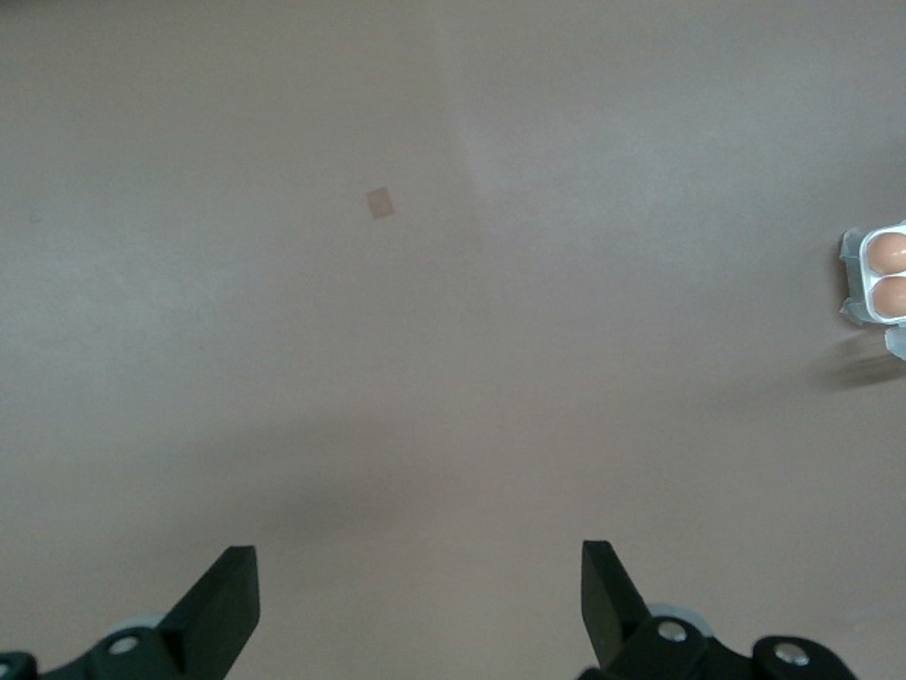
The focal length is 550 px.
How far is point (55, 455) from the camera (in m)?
0.61
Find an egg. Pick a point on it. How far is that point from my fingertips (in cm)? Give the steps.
Where the fingertips would meet: at (423, 553), depth ≈ 16.4 cm
Egg: at (879, 262), depth ≈ 54.9 cm
Ahead = object depth - fingertip depth = 54.9 - 16.4 = 38.5 cm
Right of the fingertips ≈ 43.7 cm
Down from the fingertips ≈ -14.6 cm
Total distance = √(ahead² + right² + down²) = √(38.5² + 43.7² + (-14.6)²) = 60.0 cm
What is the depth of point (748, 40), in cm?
56.2
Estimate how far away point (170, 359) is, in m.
0.60
